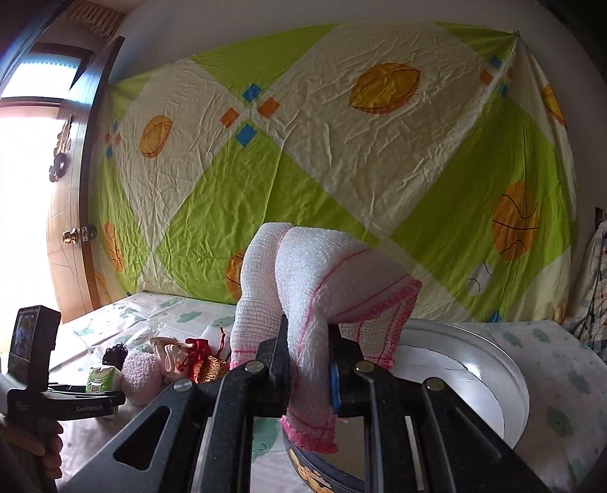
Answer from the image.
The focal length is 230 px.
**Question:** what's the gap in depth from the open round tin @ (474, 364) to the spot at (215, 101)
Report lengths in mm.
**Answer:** Approx. 162 mm.

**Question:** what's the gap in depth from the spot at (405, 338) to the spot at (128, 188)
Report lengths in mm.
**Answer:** Approx. 192 mm.

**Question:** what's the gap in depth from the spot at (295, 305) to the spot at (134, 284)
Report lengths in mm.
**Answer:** Approx. 493 mm.

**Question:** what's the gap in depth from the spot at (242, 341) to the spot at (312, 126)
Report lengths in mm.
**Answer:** Approx. 253 mm.

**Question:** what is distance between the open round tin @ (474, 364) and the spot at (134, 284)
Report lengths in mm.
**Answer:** Approx. 868 mm.

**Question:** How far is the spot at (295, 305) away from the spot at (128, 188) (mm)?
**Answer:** Approx. 695 mm.

